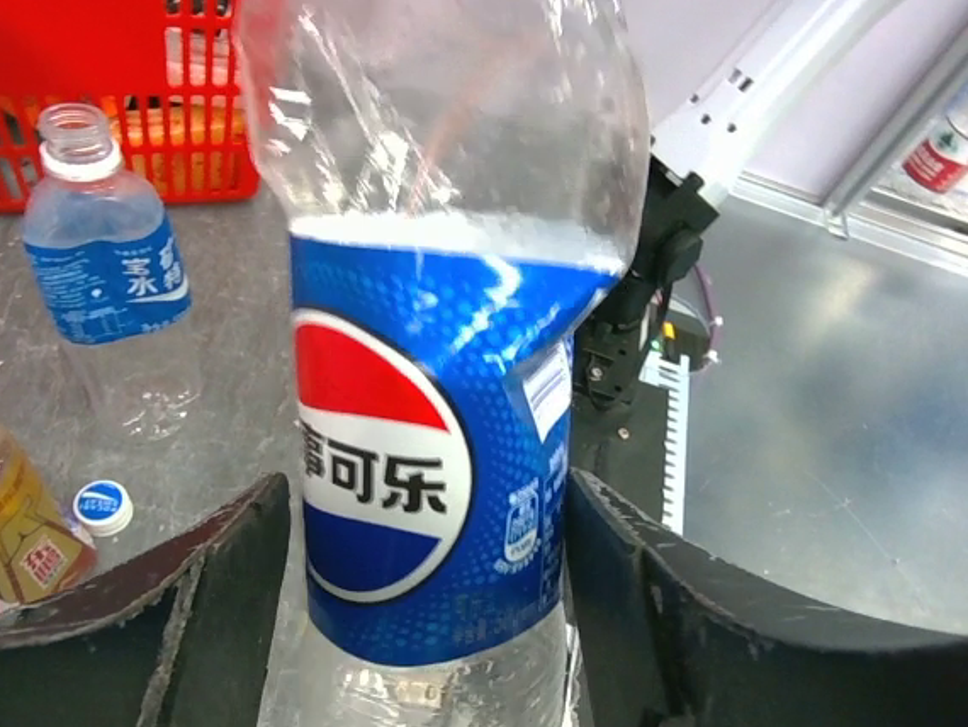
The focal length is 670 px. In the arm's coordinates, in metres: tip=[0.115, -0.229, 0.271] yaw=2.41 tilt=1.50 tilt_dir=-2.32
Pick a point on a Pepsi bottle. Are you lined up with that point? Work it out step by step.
Pepsi bottle: pixel (449, 143)
Spot straight below the gripper: (425, 492)
Offset right in the picture ≈ -0.009 m (measured in the arm's xy plane; from this camera angle, the point appears right of the landing spot)
Offset up in the picture ≈ 0.019 m
Picture right, in the arm's axes = (cos(yaw), sin(yaw)) = (cos(2.41), sin(2.41)) = (-0.744, 0.668)
Picture up, in the arm's axes = (-sin(yaw), cos(yaw)) = (-0.668, -0.744)
Move = offset right * picture right + offset up * picture up = -0.009 * (-0.744, 0.668) + 0.019 * (-0.668, -0.744) = (-0.006, -0.020) m
Goal = tip + move = (0.115, -0.229) + (-0.006, -0.020) = (0.109, -0.249) m
Distance to move = sqrt((-0.006)^2 + (-0.020)^2) = 0.021 m
Lined up (within 0.02 m)? 0.021 >= 0.02, so no
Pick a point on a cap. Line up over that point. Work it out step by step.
Cap: pixel (102, 503)
Spot straight below the gripper: (425, 492)
Offset right in the picture ≈ -0.151 m
Offset up in the picture ≈ 0.110 m
Picture right, in the arm's axes = (cos(yaw), sin(yaw)) = (cos(2.41), sin(2.41)) = (-0.744, 0.668)
Picture up, in the arm's axes = (-sin(yaw), cos(yaw)) = (-0.668, -0.744)
Move = offset right * picture right + offset up * picture up = -0.151 * (-0.744, 0.668) + 0.110 * (-0.668, -0.744) = (0.039, -0.183) m
Goal = tip + move = (0.115, -0.229) + (0.039, -0.183) = (0.154, -0.412) m
Distance to move = sqrt(0.039^2 + (-0.183)^2) = 0.187 m
Lined up before moving (within 0.02 m)? 0.187 >= 0.02, so no
